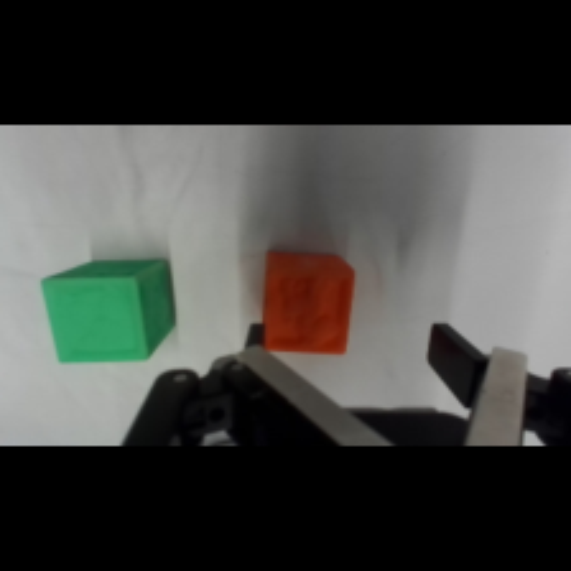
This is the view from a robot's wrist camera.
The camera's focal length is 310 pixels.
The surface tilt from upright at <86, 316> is 88 degrees.
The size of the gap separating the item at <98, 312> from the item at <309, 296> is 70 mm.
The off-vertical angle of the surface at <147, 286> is 3 degrees.
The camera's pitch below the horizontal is 76 degrees.
